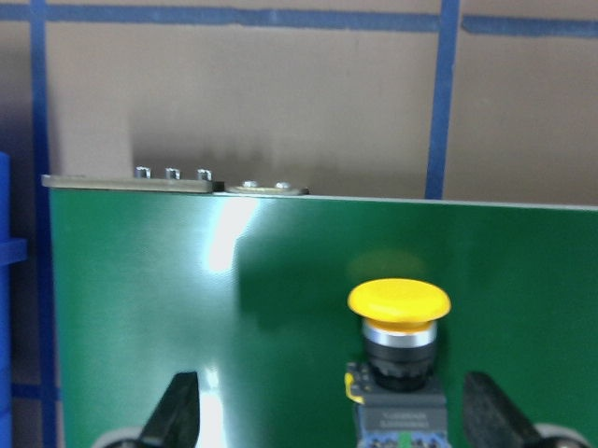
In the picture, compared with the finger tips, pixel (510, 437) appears lower.
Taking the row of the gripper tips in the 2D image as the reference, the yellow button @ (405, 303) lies above it.
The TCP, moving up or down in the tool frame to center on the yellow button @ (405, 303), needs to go 2.3 centimetres up.
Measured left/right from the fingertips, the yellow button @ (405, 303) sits 3.0 centimetres right.
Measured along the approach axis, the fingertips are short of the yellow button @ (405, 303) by 2.1 centimetres.
